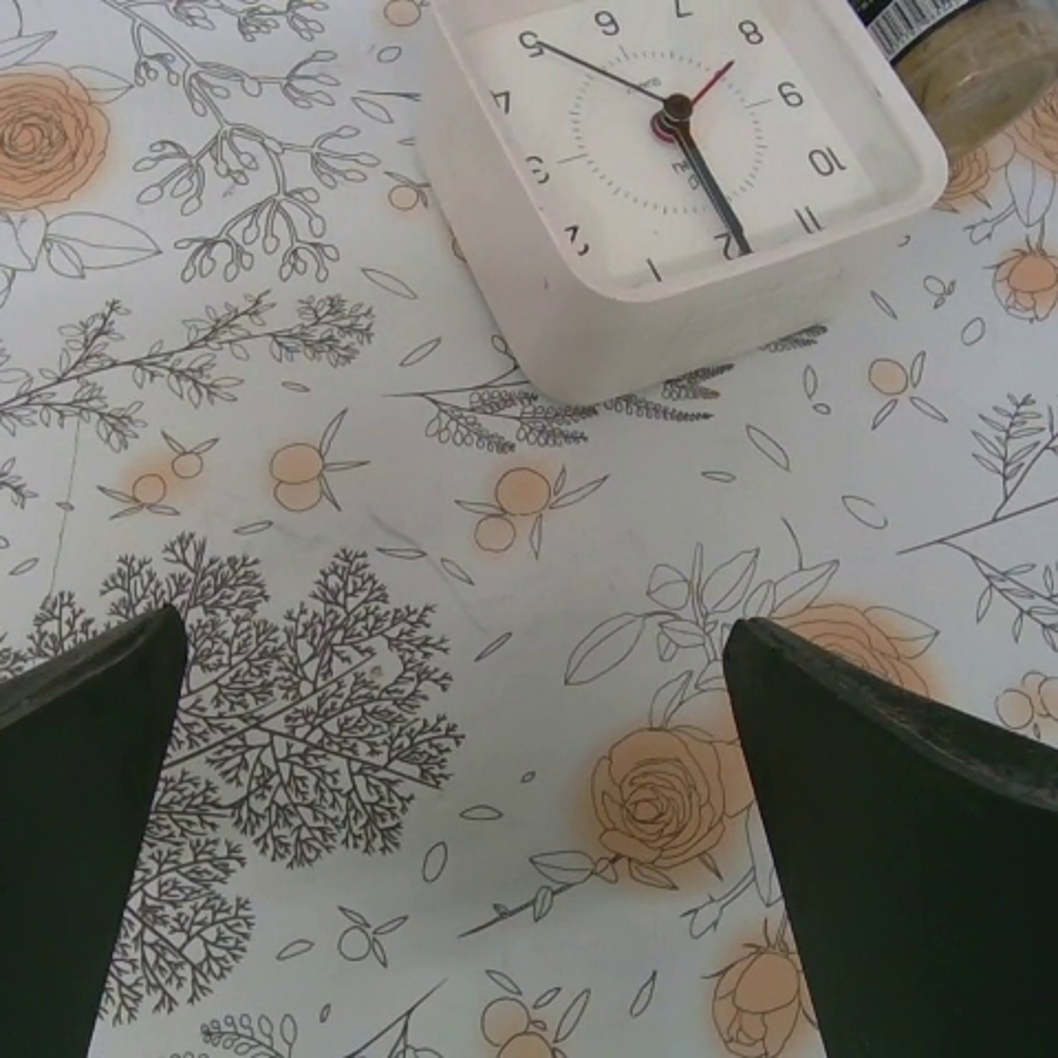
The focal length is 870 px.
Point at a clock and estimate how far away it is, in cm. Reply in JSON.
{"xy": [666, 177], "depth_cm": 17.2}
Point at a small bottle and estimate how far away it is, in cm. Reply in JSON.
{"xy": [975, 60], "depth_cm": 18.2}
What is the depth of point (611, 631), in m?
0.176
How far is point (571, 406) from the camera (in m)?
0.190
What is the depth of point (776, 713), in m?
0.126
